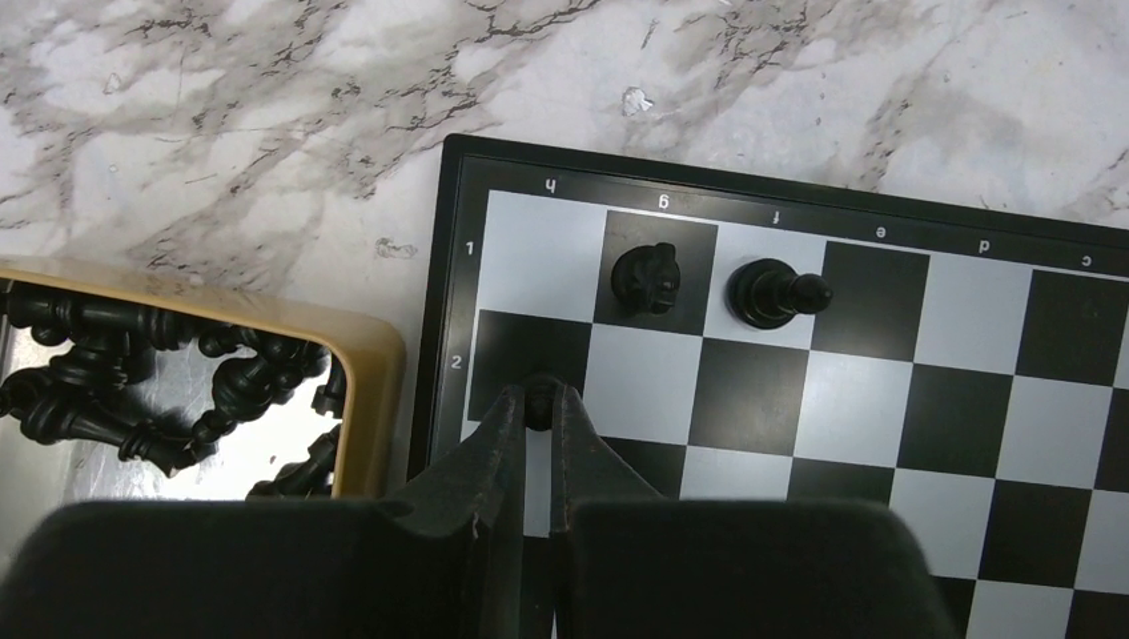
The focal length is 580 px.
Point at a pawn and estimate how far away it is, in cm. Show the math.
Pixel: (770, 293)
Edges: (765, 258), (789, 320)
Span in pixels = √((789 - 765)² + (320 - 258)²) = 66 px
True span ≈ 1.8 cm
Distance = focal length · true span / span in pixels = 580 · 1.8 / 66 = 15.8 cm
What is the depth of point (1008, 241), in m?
0.166
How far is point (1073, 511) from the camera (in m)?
0.174
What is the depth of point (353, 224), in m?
0.173
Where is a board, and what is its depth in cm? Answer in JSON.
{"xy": [931, 400], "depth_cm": 16.8}
